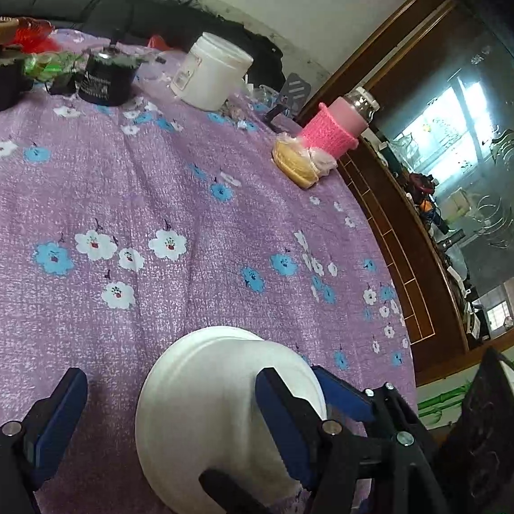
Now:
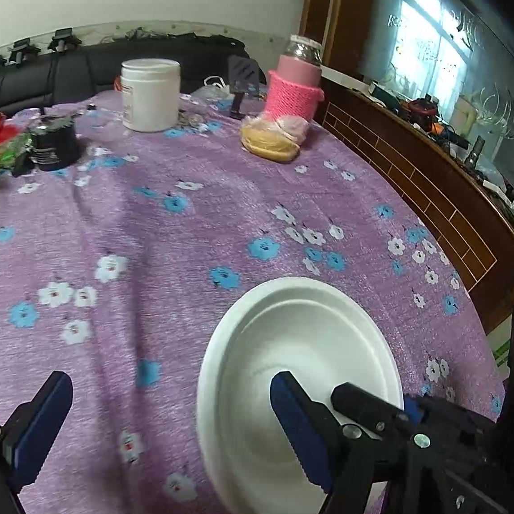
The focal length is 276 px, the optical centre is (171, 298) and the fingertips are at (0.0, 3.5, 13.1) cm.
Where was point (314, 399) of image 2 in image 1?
[296, 395]
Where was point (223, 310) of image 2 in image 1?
[251, 310]
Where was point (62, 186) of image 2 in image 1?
[108, 125]
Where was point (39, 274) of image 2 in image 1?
[77, 215]
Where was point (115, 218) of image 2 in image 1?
[171, 189]
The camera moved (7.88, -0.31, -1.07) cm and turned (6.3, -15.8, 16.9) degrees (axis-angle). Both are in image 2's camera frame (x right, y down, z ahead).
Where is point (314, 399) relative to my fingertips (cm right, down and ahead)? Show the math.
In image 1: (296, 395)
Lens distortion: too large to triangulate
Estimated depth ≈ 14.3 cm
Right of the camera ≈ 8.7 cm
Down from the camera ≈ 6.2 cm
Offset = (right, down, depth) - fingertips = (8.7, 6.2, 14.3) - (0.0, 3.5, 13.1) = (8.7, 2.7, 1.2) cm
If I closed now, would that point be between the fingertips? no
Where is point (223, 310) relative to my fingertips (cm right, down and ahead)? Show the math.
In image 1: (251, 310)
Lens distortion: small
Corrected for the turn = (251, 310) rotated by (-6.3, 15.8, -16.9) degrees = (348, 305)
Shift in x = 348 - 223 = 125 px
Pixels from centre = 348 - 171 = 177 px
Depth = (focal length × move right - pixels from centre × move ahead) / shift = (276 × 7.88 - 177 × (-1.07)) / 125 = (2174.88 - (-189.39)) / 125 = 2364.27 / 125 = 18.9 cm
Right of the camera = (x - centre x) × depth / focal length = (223 - 171) × 18.9 / 276 = 3.6 cm
Down from the camera = (y - centre y) × depth / focal length = (310 - 298) × 18.9 / 276 = 0.8 cm
Offset = (right, down, depth) - fingertips = (3.6, 0.8, 18.9) - (0.0, 3.5, 13.1) = (3.6, -2.7, 5.8) cm
If I closed now, would that point be between the fingertips? no
